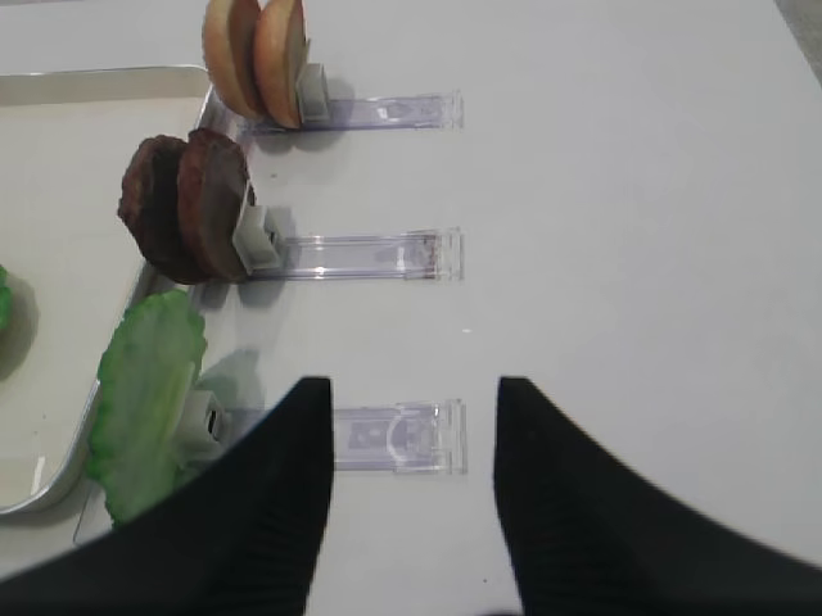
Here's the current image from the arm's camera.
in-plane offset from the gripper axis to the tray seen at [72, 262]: left: 0.232 metres and down: 0.075 metres
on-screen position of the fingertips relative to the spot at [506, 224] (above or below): below
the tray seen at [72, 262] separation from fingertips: 0.391 metres
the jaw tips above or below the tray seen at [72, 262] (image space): below
